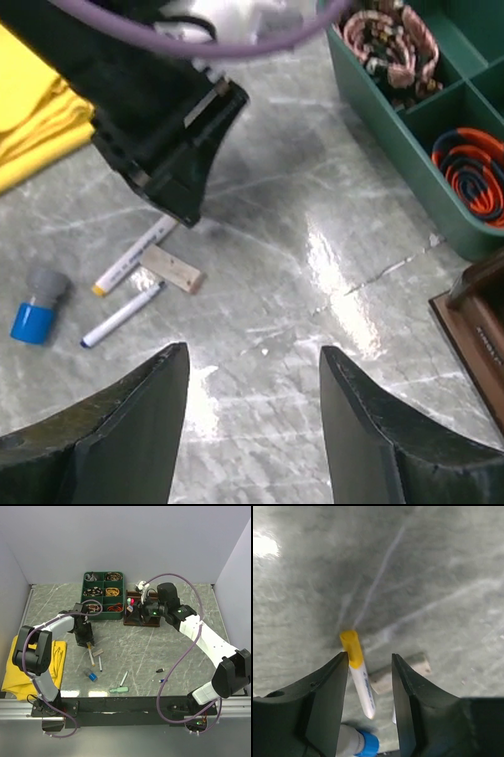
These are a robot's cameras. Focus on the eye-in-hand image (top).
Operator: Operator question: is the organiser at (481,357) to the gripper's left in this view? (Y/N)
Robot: N
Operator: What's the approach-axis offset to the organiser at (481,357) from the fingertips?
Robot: 102 mm.
